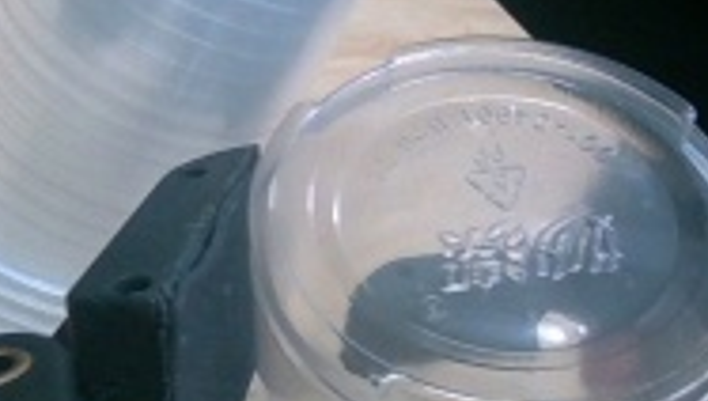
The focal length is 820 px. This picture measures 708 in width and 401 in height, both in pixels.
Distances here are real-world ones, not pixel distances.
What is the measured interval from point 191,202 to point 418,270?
26mm

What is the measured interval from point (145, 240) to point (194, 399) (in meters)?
0.02

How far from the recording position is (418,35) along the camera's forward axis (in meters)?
0.54

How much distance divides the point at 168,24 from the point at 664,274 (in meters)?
0.08

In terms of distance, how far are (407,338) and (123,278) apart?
0.089ft

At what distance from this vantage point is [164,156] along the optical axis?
139mm

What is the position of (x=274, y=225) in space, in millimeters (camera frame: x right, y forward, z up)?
(-8, 89, -3)

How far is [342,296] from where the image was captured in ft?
0.27

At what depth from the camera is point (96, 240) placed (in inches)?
5.74

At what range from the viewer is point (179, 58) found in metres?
0.13

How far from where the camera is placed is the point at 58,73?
132mm

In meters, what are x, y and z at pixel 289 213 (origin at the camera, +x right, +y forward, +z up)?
(-0.007, 0.089, -0.001)

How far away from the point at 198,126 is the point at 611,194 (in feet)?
0.24

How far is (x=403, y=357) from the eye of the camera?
0.08 metres

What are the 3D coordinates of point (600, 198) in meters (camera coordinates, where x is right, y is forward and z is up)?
(0.027, 0.087, 0.000)

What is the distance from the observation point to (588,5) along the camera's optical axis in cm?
116.6

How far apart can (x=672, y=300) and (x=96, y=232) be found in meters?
0.10

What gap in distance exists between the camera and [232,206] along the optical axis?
0.297 feet
